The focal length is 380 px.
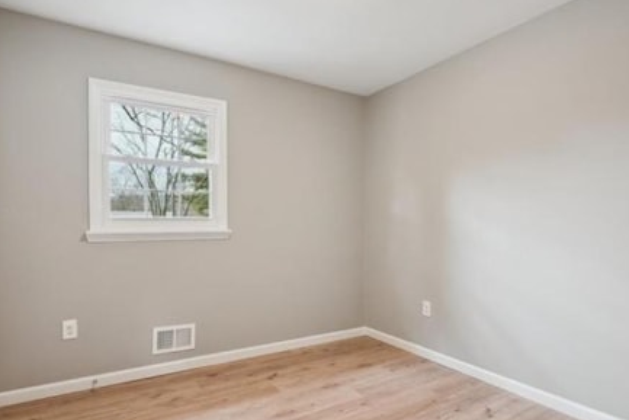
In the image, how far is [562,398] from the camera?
2284 mm

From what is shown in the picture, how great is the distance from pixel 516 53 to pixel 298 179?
203 centimetres

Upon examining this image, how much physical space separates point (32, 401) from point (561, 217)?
11.6 feet

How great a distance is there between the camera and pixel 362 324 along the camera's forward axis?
3.98 m

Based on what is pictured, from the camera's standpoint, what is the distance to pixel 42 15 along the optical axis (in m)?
2.59

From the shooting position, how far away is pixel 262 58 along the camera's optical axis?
126 inches

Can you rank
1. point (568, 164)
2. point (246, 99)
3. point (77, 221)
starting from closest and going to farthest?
point (568, 164)
point (77, 221)
point (246, 99)

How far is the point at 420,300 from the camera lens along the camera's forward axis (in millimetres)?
3347

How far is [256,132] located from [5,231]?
6.16ft

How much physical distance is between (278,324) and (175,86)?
2.18 meters

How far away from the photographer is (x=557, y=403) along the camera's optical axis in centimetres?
230

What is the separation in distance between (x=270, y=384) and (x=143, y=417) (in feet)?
2.72

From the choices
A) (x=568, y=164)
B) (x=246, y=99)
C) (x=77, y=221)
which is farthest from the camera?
(x=246, y=99)

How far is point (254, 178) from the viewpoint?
11.2 feet

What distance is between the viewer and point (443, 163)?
315 cm

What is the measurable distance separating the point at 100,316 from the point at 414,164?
2.74m

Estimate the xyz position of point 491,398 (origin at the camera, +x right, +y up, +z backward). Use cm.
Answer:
(118, -125, -248)

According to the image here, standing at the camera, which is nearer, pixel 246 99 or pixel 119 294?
pixel 119 294

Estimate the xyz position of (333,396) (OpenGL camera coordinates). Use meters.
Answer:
(0.14, -1.25, -2.58)

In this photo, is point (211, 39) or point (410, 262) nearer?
point (211, 39)

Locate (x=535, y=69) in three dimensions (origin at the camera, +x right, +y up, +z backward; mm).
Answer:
(1475, 937, -2474)

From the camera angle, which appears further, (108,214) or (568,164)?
(108,214)

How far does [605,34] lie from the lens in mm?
2119
